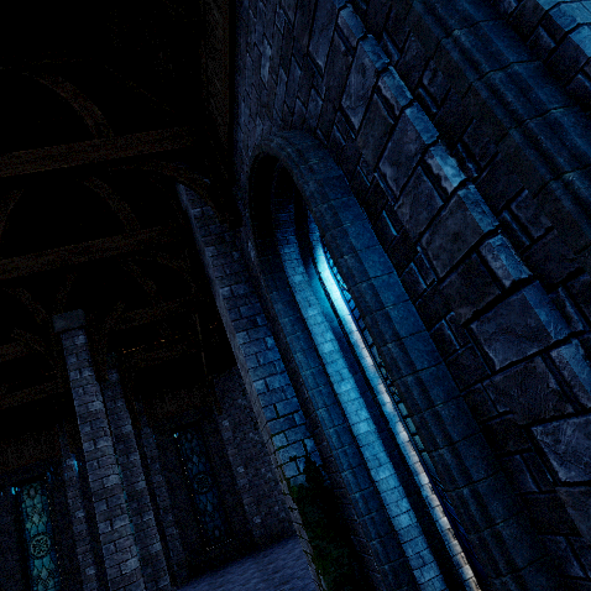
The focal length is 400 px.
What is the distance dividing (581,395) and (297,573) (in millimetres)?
9599

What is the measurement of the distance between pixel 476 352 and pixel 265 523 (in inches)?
602

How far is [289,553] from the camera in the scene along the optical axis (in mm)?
11249

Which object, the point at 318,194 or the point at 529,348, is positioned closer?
the point at 529,348

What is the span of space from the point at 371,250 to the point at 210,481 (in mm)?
15474

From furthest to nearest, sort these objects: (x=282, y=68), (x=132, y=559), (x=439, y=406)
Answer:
(x=132, y=559), (x=282, y=68), (x=439, y=406)

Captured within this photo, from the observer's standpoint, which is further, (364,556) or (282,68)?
(364,556)

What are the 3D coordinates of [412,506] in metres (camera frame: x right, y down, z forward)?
(1.04, 1.88, 3.41)

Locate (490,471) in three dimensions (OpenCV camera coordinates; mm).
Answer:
(966, 880, 1930)

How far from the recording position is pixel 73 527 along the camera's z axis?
13.3m

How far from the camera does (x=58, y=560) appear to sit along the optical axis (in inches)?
518

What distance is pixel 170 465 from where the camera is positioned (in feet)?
49.4

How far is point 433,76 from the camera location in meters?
1.79

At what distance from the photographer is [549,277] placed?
4.88 ft

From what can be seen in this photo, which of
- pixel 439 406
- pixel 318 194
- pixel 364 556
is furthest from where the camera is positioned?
pixel 364 556

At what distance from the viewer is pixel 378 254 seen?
245 centimetres

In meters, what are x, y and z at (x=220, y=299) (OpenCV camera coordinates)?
(-1.20, 0.09, 6.26)

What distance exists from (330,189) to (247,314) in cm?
354

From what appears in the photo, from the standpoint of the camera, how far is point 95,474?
7.66 meters

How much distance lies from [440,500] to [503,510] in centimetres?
164

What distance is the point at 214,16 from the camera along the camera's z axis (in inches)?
169

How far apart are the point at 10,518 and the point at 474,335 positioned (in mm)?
17788

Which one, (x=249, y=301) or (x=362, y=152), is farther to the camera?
(x=249, y=301)
